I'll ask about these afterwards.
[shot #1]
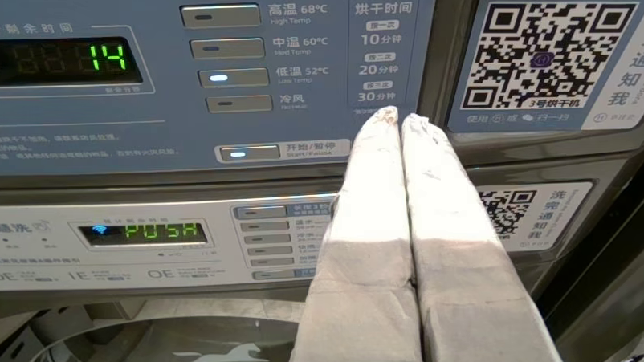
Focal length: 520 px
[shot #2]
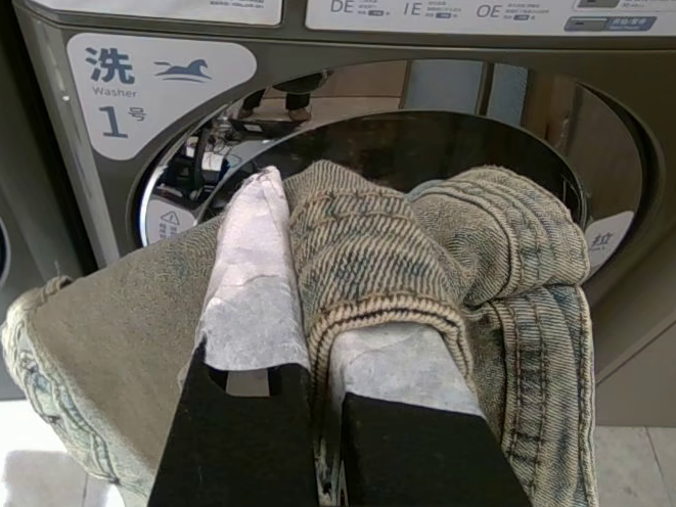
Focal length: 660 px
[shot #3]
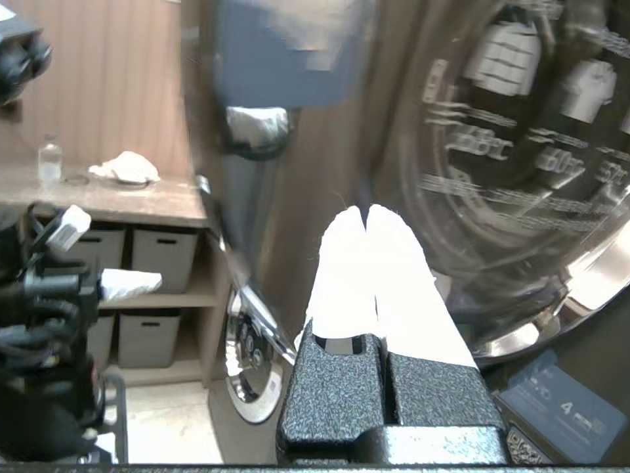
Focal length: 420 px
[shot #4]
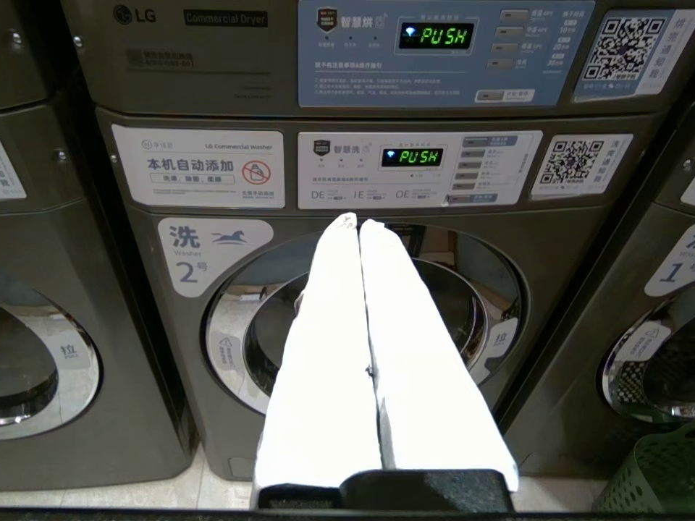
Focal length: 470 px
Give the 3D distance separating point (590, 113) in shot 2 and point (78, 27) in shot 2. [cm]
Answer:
42.8 cm.
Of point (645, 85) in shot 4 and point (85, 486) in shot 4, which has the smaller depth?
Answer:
Point (645, 85) in shot 4.
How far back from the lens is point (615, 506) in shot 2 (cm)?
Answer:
121.0 cm.
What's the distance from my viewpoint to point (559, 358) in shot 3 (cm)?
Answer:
53.0 cm.
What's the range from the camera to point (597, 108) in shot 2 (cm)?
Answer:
58.5 cm.
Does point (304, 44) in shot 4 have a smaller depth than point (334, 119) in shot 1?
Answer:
No.
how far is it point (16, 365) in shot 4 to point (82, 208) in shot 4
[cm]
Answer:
38.0 cm.
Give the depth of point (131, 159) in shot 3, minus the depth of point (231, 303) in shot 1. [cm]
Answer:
127.8 cm.
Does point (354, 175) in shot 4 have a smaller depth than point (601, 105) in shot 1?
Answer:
No.
